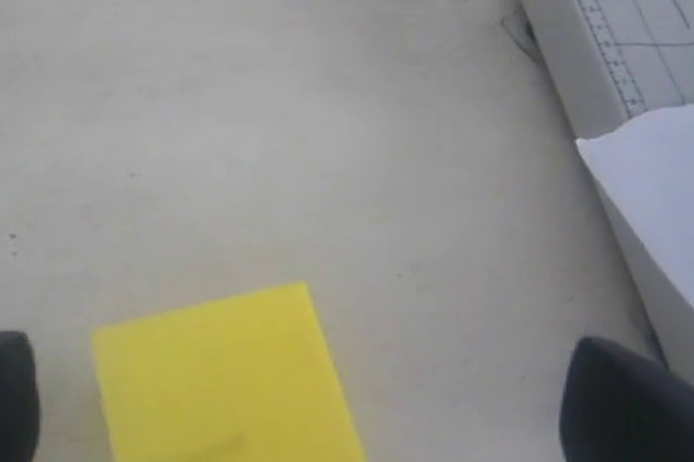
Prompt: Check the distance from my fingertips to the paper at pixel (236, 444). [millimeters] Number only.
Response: 65

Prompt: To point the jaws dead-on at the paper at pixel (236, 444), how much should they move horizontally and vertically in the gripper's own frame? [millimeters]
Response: left by 18 and down by 45

